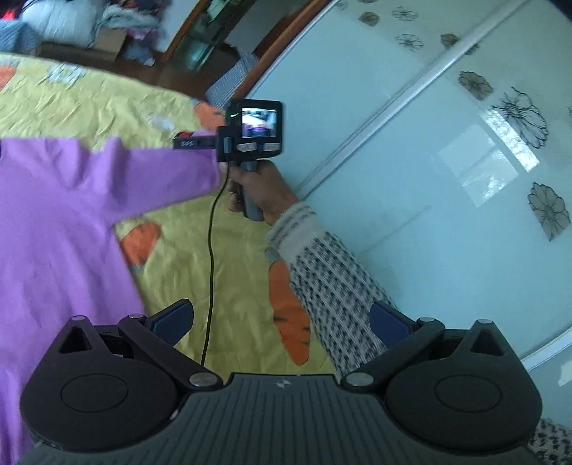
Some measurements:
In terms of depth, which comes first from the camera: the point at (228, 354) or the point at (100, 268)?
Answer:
The point at (100, 268).
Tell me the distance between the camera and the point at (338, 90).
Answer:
I'd estimate 84.3 centimeters.
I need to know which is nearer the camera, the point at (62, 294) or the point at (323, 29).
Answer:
The point at (62, 294), by the look of it.
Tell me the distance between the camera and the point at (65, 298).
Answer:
The depth is 21.1 centimeters.
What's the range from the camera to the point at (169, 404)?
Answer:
Maybe 4.8 centimeters.
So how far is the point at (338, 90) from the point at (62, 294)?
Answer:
Roughly 97.7 centimeters.
